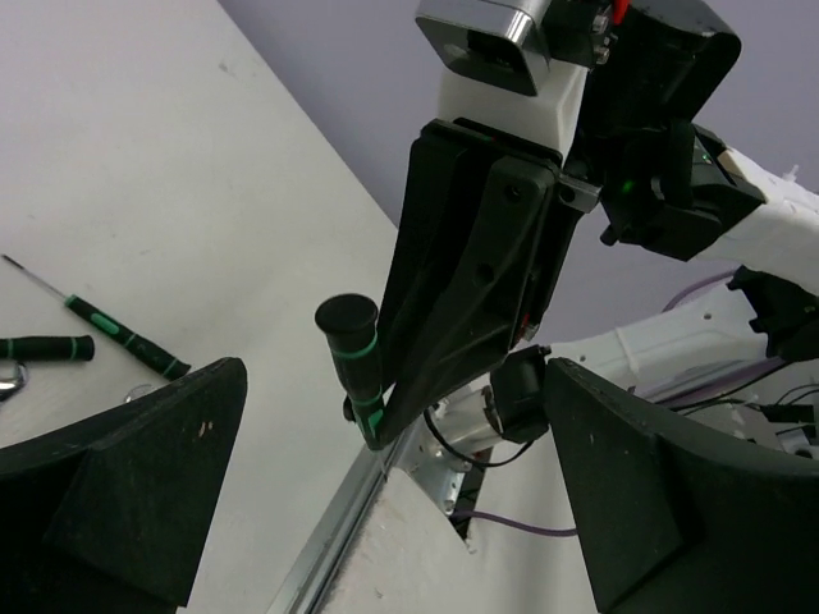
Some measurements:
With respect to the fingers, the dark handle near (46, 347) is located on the left.
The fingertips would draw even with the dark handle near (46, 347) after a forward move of 10 centimetres.
